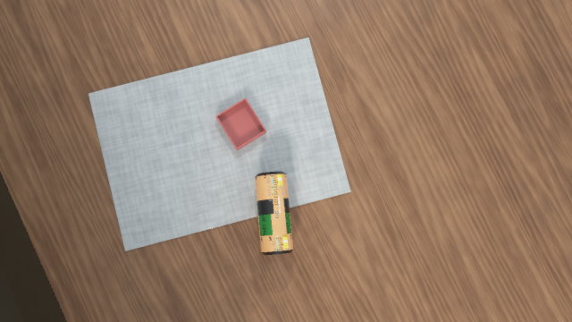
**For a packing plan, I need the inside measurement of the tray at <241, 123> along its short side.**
Approx. 2.2 inches

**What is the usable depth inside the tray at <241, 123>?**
Approx. 0.5 inches

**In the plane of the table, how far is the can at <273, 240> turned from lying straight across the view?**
Approx. 85 deg

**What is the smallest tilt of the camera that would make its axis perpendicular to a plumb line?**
Approx. 83 deg

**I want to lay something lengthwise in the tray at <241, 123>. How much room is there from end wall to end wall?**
Approx. 2.5 inches

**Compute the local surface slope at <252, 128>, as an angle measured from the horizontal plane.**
Approx. 0 deg

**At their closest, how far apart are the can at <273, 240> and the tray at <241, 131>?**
Approx. 2.2 inches

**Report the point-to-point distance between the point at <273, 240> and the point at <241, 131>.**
Approx. 7.9 inches

